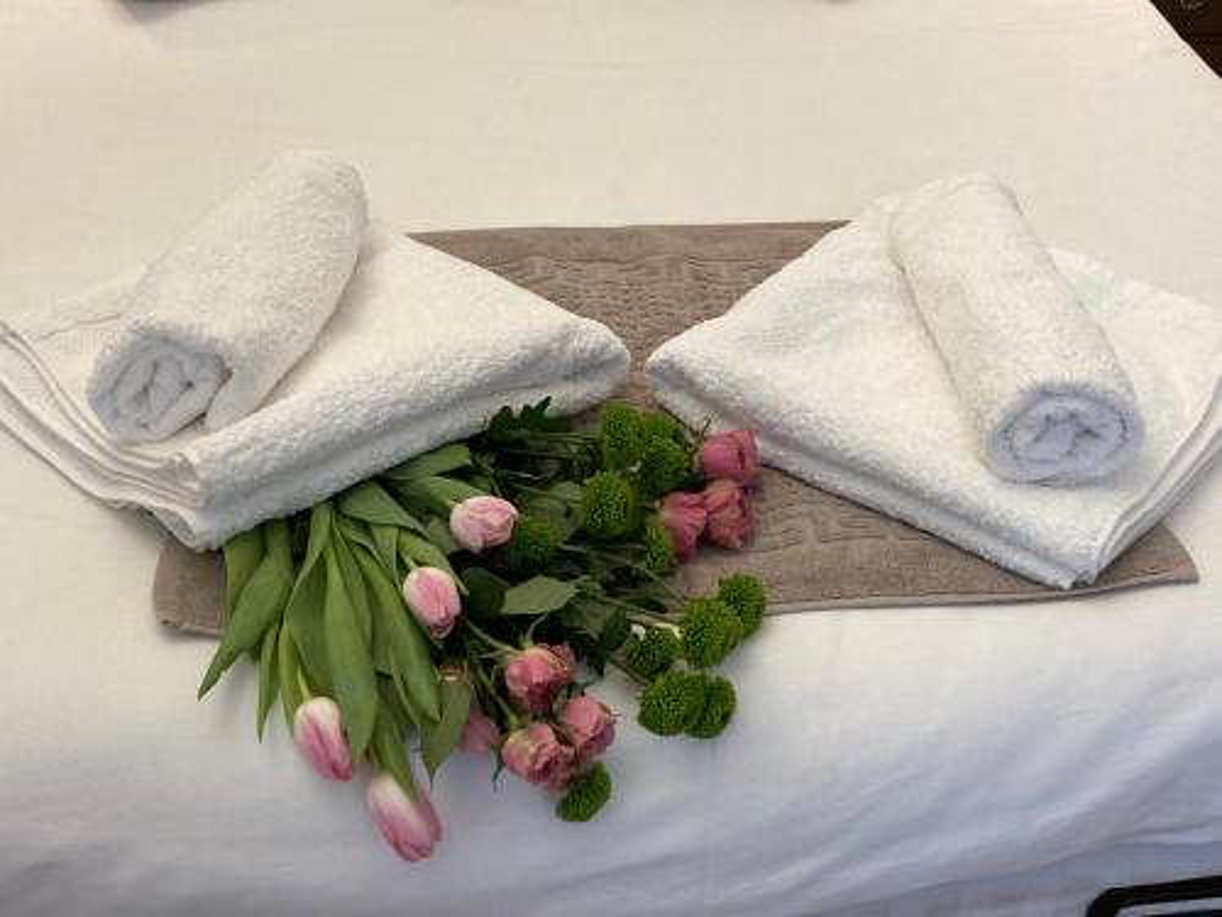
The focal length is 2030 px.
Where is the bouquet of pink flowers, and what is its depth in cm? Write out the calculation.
Location: (499, 607)
Edge pixels: (201, 695), (749, 529)
Span in pixels = √((749 - 201)² + (695 - 529)²) = 573 px
Actual span ≈ 36.9 cm
Depth = focal length · actual span / span in pixels = 2030 · 36.9 / 573 = 130.7 cm
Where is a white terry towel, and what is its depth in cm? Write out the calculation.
Location: (1015, 336)
Edge pixels: (927, 187), (1096, 478)
Span in pixels = √((1096 - 927)² + (478 - 187)²) = 337 px
Actual span ≈ 23.5 cm
Depth = focal length · actual span / span in pixels = 2030 · 23.5 / 337 = 141.6 cm
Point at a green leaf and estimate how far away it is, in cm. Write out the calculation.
Location: (348, 661)
Edge pixels: (328, 548), (360, 759)
Span in pixels = √((360 - 328)² + (759 - 548)²) = 213 px
Actual span ≈ 13.2 cm
Depth = focal length · actual span / span in pixels = 2030 · 13.2 / 213 = 125.8 cm
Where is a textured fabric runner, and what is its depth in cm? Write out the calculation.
Location: (785, 509)
Edge pixels: (169, 539), (1196, 575)
Span in pixels = √((1196 - 169)² + (575 - 539)²) = 1028 px
Actual span ≈ 72.9 cm
Depth = focal length · actual span / span in pixels = 2030 · 72.9 / 1028 = 144.0 cm
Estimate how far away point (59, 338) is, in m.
1.482
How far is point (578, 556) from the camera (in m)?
1.349
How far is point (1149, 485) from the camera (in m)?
1.409
